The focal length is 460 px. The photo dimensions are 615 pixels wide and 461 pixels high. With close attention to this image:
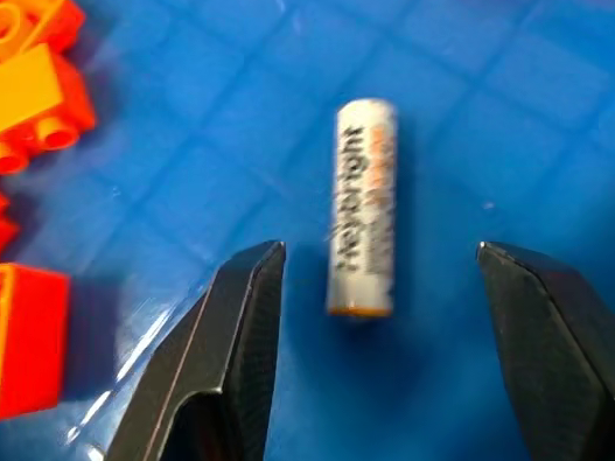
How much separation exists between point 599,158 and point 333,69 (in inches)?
2.97

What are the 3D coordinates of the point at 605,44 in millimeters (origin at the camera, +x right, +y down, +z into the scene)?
(82, -51, 124)

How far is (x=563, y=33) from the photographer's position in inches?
4.98

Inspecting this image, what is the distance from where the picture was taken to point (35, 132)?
0.127 meters

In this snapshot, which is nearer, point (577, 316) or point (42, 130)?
point (577, 316)

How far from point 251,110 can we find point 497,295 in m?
0.084

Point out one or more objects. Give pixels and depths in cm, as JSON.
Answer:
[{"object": "battery", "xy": [363, 208], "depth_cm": 10.7}]

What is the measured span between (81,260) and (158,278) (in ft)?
0.075

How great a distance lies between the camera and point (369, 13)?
13.7cm

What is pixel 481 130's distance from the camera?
12.2 centimetres

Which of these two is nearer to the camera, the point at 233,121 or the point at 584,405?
the point at 584,405

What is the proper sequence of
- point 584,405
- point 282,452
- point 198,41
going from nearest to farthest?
point 584,405 → point 282,452 → point 198,41

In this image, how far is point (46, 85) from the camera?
12.4 centimetres

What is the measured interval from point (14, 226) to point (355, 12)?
0.117 m

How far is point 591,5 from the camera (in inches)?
5.02

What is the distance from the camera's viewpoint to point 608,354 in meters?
0.061

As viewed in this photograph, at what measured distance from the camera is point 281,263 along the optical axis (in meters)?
0.093

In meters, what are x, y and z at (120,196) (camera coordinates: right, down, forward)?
(-0.052, -0.010, 0.129)
